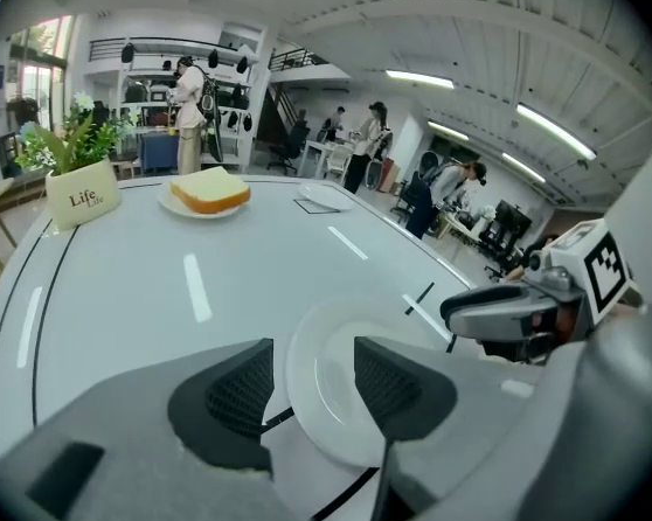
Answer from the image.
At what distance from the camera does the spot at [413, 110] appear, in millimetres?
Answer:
Approx. 3662 millimetres
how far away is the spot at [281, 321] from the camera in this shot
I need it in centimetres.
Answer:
Approx. 15.9 centimetres
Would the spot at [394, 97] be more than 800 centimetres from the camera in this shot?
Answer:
No
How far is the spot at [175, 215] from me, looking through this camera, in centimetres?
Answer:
Approx. 20.7 centimetres
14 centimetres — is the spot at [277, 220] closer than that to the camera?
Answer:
No
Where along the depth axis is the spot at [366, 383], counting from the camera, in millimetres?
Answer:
Approx. 82 millimetres
